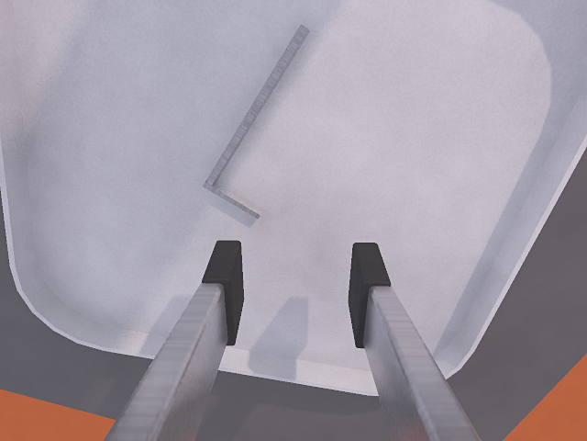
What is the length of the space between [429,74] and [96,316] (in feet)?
0.547

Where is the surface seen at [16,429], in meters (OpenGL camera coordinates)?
(-1.091, -0.821, -1.593)

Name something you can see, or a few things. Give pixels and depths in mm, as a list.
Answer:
- hex key (249, 121): 137 mm
- tray (321, 162): 146 mm

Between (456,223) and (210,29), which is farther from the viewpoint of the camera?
(456,223)

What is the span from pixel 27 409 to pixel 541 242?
190.4cm

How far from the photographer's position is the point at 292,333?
18.2cm

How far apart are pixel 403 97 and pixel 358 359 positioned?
0.387ft

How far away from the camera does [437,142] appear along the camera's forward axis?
142 mm

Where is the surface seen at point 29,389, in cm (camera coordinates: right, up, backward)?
(-13.4, -8.5, -20.6)

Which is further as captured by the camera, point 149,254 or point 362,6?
point 149,254

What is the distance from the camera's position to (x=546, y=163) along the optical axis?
144 millimetres

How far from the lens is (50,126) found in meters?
0.142

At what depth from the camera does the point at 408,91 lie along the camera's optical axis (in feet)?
0.442

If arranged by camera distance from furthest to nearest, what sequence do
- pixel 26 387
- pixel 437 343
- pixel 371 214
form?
1. pixel 26 387
2. pixel 437 343
3. pixel 371 214

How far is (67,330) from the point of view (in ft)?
0.558

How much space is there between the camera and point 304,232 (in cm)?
15.9

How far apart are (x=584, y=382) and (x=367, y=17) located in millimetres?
1749

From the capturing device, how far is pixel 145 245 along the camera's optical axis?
163 mm
